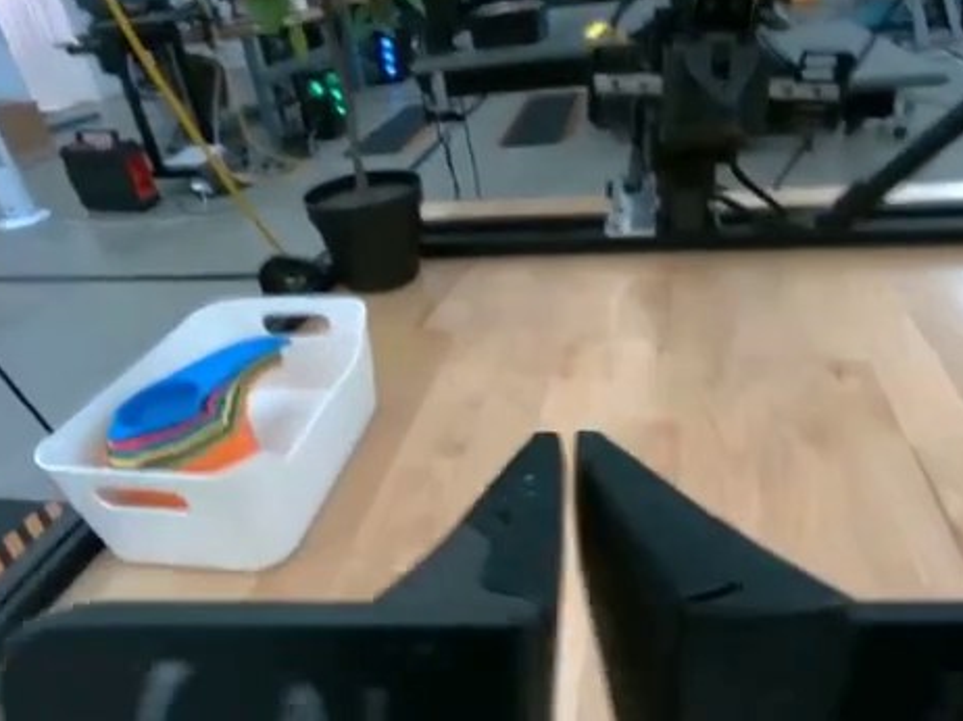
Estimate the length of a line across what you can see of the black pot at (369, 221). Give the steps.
True span ~ 9.7 cm
Opposite edges: (322, 236), (420, 227)
Span in the image = sqrt((420 - 322)**2 + (236 - 227)**2) = 98 px
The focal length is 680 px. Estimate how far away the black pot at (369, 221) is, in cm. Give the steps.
Depth = focal length * true span / span in the image = 680 * 9.7 / 98 = 67.3 cm
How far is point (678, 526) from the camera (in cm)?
7.2
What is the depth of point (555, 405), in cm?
50.2
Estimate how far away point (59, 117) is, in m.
4.988
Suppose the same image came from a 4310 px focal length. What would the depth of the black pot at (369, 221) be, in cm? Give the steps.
Depth = focal length * true span / span in the image = 4310 * 9.7 / 98 = 426.6 cm
